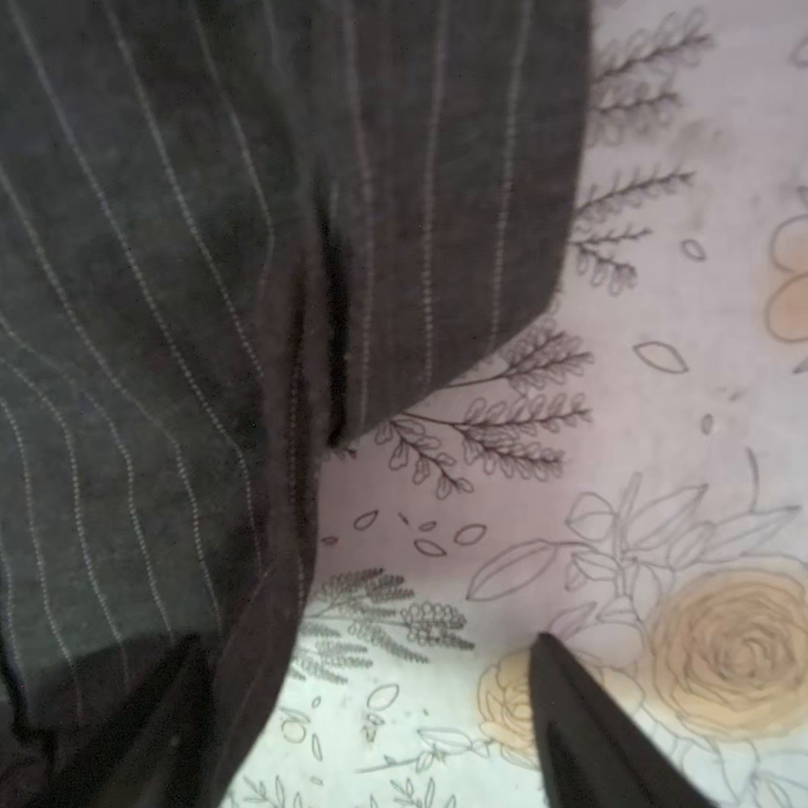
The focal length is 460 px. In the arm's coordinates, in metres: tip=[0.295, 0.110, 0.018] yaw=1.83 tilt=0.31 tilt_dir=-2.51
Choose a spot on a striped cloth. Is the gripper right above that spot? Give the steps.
Striped cloth: at (108, 247)
Spot straight below the gripper: (367, 639)
Gap right in the picture ≈ -0.037 m
Gap up in the picture ≈ 0.076 m
Picture right, in the arm's axes = (cos(yaw), sin(yaw)) = (cos(1.83), sin(1.83)) = (-0.256, 0.967)
Picture up, in the arm's axes = (-sin(yaw), cos(yaw)) = (-0.967, -0.256)
Move = gap right * picture right + gap up * picture up = -0.037 * (-0.256, 0.967) + 0.076 * (-0.967, -0.256) = (-0.064, -0.055) m
Target = tip + move = (0.295, 0.110) + (-0.064, -0.055) = (0.231, 0.055) m
Length of the move = sqrt((-0.064)^2 + (-0.055)^2) = 0.084 m
Lined up (within 0.02 m)? 0.084 >= 0.02, so no
